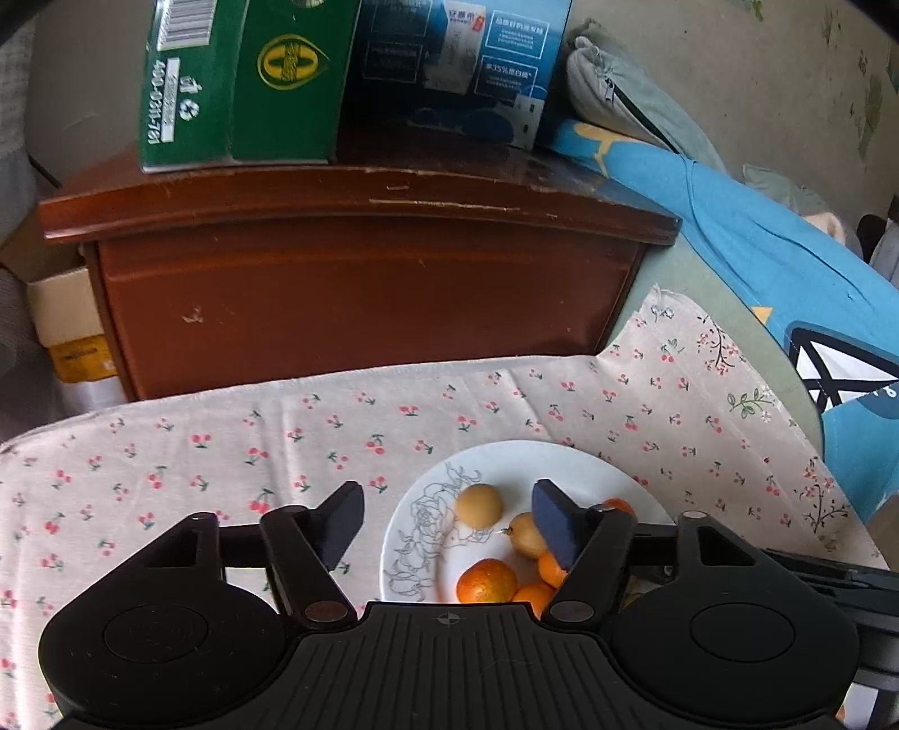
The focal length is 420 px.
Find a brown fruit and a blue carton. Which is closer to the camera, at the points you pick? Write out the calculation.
Brown fruit: pixel (479, 505), depth ≈ 23.6 cm
Blue carton: pixel (466, 61), depth ≈ 36.9 cm
Compare the depths: 23.6 < 36.9
Answer: brown fruit
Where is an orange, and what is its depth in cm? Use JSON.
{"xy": [485, 581], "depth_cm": 19.3}
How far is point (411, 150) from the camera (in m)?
0.273
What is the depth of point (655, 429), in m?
0.359
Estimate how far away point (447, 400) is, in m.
0.332
